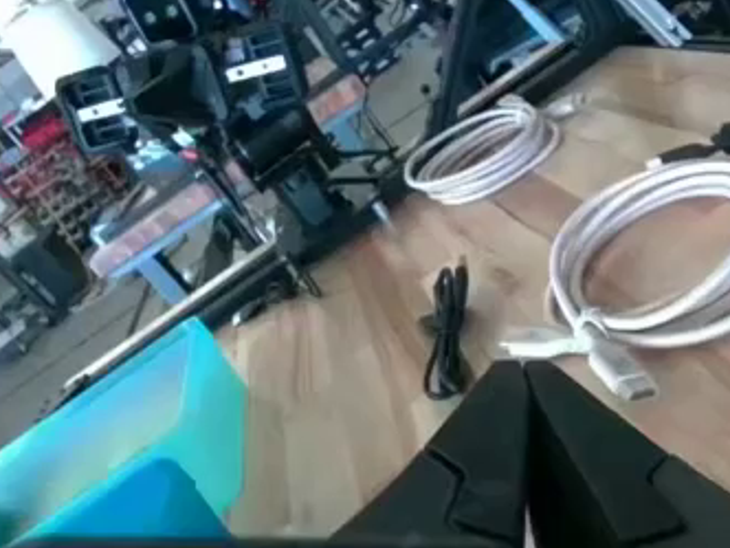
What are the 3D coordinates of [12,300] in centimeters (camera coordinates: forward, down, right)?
(514.4, 18.0, -234.6)

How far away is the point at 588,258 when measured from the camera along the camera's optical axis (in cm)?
42.2

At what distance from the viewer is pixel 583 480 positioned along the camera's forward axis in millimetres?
67

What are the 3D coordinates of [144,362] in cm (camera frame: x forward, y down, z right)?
(60.8, 7.2, -17.7)

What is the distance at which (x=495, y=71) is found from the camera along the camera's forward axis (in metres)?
0.823

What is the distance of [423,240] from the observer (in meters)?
0.633

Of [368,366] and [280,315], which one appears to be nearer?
[368,366]

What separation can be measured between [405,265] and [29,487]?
36.5 centimetres

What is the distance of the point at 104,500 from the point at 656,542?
0.410m

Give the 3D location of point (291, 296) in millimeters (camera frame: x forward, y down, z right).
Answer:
(726, 22, -70)

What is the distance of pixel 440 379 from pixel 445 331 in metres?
0.040

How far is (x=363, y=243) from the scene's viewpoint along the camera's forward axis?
0.725 m

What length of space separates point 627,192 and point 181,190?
62.21 inches

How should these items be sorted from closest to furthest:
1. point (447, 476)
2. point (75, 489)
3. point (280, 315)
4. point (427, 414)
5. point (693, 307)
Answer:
1. point (447, 476)
2. point (693, 307)
3. point (427, 414)
4. point (75, 489)
5. point (280, 315)

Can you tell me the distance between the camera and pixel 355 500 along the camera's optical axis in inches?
15.32

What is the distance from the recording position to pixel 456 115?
0.740 meters

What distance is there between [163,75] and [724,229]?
15.46 inches

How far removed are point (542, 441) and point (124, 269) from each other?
1847 millimetres

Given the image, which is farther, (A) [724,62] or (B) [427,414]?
(A) [724,62]

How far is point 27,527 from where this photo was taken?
632 millimetres

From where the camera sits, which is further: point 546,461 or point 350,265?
point 350,265

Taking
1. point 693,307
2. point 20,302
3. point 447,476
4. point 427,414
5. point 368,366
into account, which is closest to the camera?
point 447,476

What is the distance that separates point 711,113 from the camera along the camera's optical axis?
0.490 m
